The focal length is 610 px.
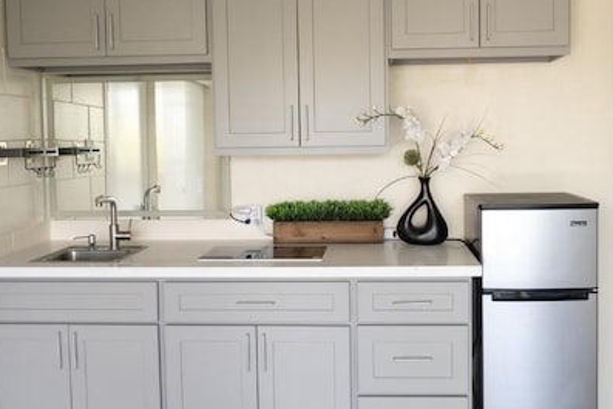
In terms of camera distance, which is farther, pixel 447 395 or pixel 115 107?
pixel 115 107

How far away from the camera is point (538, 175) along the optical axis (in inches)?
110

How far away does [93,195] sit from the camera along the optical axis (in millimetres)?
3045

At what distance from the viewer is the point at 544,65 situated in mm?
2733

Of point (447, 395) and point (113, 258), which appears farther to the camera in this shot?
point (113, 258)

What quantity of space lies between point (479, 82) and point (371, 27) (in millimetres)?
628

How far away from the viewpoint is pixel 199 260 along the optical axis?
98.8 inches

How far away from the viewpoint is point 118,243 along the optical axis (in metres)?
2.92

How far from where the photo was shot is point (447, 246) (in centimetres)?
269

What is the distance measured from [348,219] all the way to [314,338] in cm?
63

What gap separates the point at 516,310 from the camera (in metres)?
2.34

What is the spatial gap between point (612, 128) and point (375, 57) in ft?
3.83

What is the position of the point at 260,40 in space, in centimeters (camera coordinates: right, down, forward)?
(-19, -69, 255)

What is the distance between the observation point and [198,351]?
244 cm

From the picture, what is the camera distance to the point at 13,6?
2632 millimetres

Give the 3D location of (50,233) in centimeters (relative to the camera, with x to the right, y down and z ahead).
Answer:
(-126, 14, 309)

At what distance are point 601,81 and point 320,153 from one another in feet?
4.40

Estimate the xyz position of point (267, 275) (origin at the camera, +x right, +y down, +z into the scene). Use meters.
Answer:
(-0.15, 0.27, 2.36)

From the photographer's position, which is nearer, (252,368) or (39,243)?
(252,368)

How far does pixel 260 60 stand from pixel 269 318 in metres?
1.06

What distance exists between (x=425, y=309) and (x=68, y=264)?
4.63 feet
